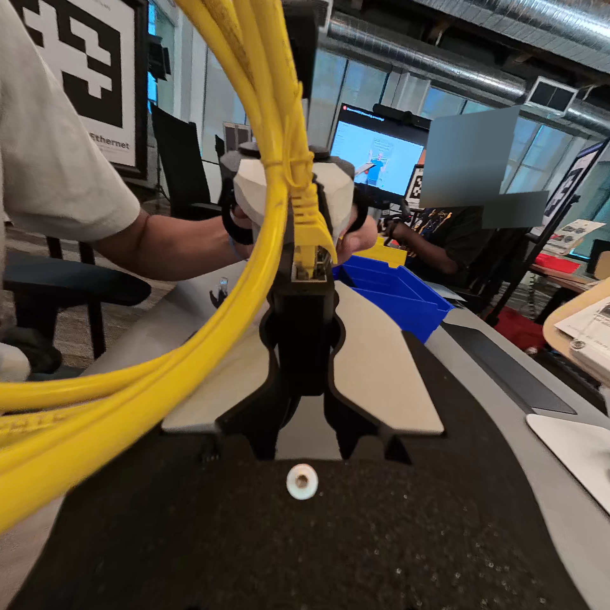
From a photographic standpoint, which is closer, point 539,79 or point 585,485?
point 585,485

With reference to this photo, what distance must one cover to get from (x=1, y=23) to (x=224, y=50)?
31.3 cm

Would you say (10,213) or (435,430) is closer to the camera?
(435,430)

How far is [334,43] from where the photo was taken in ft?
12.325

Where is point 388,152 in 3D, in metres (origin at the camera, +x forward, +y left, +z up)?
(3.482, -1.135, 2.068)

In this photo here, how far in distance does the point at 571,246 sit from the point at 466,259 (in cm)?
255.3

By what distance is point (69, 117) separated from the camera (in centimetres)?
26.6

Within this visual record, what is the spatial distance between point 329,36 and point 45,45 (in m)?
4.642

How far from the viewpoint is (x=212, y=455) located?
2.50 inches

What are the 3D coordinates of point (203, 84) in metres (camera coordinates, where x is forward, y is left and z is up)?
(4.119, 1.634, 3.546)

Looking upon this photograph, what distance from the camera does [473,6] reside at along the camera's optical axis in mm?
2453

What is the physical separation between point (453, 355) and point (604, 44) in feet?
13.951

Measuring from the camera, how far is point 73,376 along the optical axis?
349 millimetres

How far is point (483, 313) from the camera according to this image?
1.921 m

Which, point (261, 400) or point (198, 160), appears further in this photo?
point (198, 160)

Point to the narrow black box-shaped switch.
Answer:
(302,333)

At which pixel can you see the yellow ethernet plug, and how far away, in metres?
(305, 254), 0.087 metres

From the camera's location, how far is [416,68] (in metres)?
3.693

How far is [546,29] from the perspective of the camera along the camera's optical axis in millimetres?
2483
